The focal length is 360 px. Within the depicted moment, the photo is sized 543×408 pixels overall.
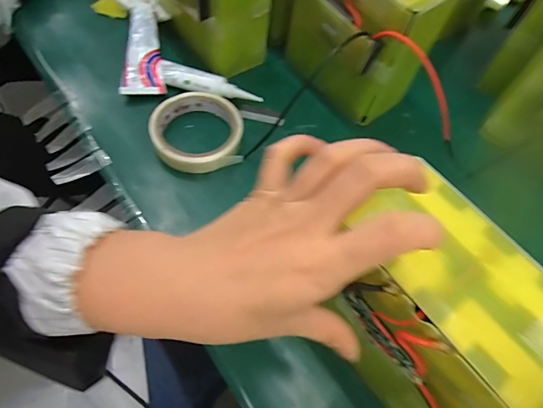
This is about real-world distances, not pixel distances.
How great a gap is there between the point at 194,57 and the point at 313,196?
14.10 inches

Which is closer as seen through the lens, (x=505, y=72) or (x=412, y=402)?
(x=412, y=402)

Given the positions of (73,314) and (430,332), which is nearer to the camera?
(73,314)

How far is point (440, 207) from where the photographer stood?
0.677ft

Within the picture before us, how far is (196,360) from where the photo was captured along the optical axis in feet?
1.528

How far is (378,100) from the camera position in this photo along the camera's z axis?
1.320 feet

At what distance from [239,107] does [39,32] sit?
303 mm

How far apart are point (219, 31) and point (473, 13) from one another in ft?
1.193

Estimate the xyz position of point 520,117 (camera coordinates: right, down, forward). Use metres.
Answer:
(0.263, -0.091, 0.391)

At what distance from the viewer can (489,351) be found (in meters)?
0.176

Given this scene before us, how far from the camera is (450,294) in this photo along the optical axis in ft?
0.612

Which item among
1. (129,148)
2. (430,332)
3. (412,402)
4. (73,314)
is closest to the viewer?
(73,314)

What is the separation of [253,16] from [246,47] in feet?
0.111

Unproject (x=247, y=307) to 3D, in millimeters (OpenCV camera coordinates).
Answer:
(-11, 45, 159)

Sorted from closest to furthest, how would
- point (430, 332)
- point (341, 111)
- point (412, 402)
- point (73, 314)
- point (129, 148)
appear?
point (73, 314) → point (430, 332) → point (412, 402) → point (129, 148) → point (341, 111)

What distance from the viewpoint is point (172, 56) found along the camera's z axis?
1.446 feet

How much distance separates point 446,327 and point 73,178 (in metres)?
0.339

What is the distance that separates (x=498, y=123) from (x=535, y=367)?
0.320m

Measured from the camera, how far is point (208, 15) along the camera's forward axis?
1.237ft

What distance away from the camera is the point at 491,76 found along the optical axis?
435 millimetres

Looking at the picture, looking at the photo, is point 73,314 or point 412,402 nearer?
point 73,314

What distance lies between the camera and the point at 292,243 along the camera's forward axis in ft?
0.528

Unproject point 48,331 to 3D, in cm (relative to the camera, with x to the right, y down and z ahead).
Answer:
(-10.1, 5.8, 16.1)
